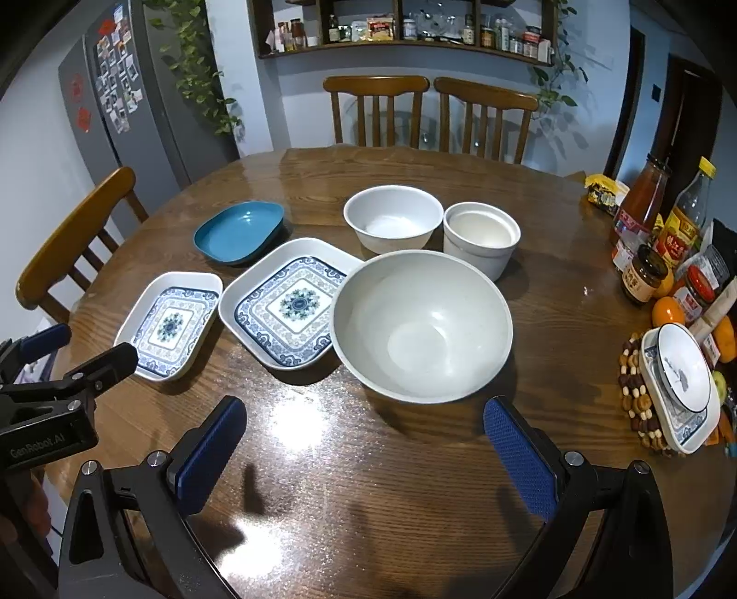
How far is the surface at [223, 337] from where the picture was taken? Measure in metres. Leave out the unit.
0.279
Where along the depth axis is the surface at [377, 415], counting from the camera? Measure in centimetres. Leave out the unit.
22.3
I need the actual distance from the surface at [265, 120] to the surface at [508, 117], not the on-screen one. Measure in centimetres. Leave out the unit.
118.2
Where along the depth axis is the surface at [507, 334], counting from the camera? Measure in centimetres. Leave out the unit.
19.5
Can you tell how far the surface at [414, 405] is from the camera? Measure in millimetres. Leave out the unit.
226
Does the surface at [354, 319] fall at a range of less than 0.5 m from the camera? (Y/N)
Y
